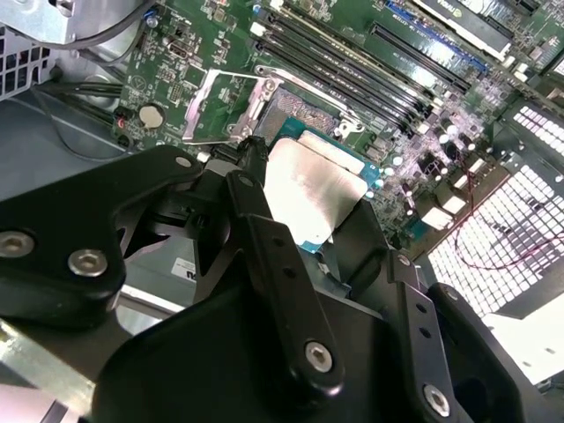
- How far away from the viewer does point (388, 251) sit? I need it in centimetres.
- 12.7 cm.
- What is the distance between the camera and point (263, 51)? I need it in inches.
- 10.6 in.
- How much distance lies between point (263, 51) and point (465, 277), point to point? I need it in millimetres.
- 237 mm.
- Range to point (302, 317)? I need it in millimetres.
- 70 mm.
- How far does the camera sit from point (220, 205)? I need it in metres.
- 0.108 m.
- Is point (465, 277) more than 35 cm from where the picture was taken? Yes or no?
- No.
